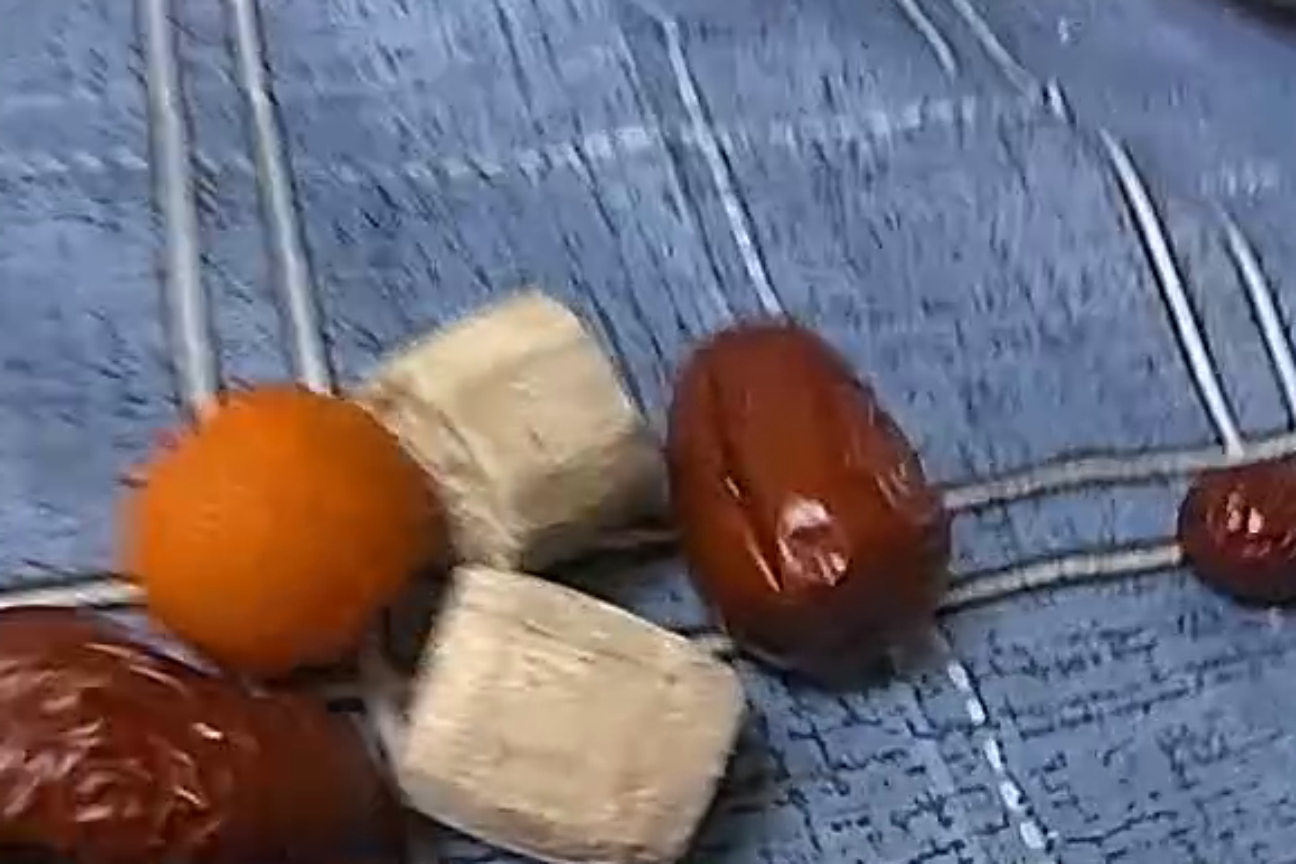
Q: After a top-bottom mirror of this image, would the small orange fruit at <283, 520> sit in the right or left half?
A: Left
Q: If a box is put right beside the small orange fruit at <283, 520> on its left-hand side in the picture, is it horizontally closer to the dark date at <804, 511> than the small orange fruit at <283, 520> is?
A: No
